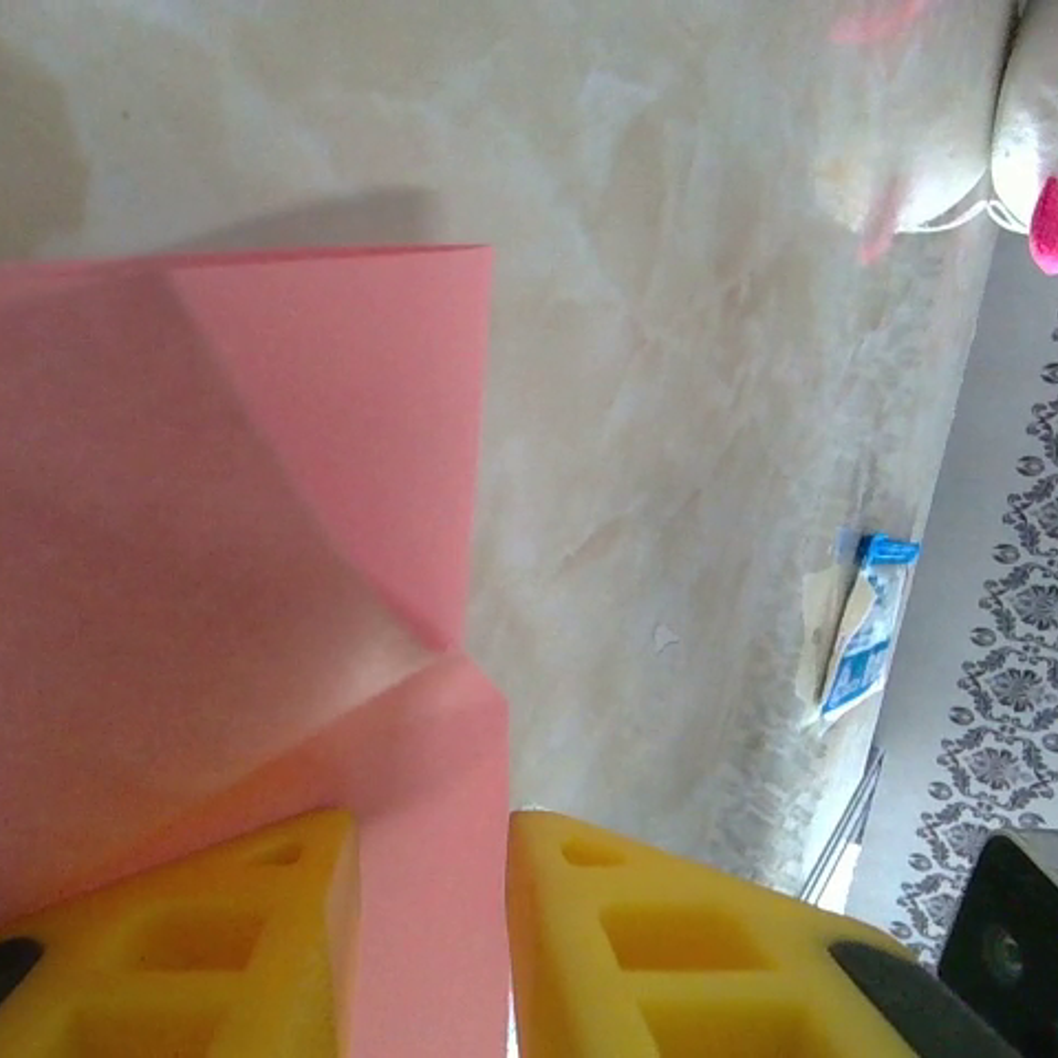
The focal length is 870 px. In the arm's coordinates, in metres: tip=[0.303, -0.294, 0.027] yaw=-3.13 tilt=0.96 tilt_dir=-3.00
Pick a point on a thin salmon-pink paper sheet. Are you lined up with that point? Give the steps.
Thin salmon-pink paper sheet: at (102, 538)
Where the gripper would land if lowered straight down: (388, 832)
Gap right in the picture ≈ -0.029 m
Gap up in the picture ≈ 0.042 m
Picture right, in the arm's axes = (cos(yaw), sin(yaw)) = (cos(-3.13), sin(-3.13)) = (-1.000, -0.012)
Picture up, in the arm's axes = (-sin(yaw), cos(yaw)) = (0.012, -1.000)
Move = gap right · picture right + gap up · picture up = -0.029 · (-1.000, -0.012) + 0.042 · (0.012, -1.000) = (0.030, -0.042) m
Target = tip + move = (0.303, -0.294) + (0.030, -0.042) = (0.333, -0.336) m
Distance to move = √(0.030² + (-0.042)²) = 0.052 m
Lined up (within 0.02 m)? 0.052 ≥ 0.02, so no
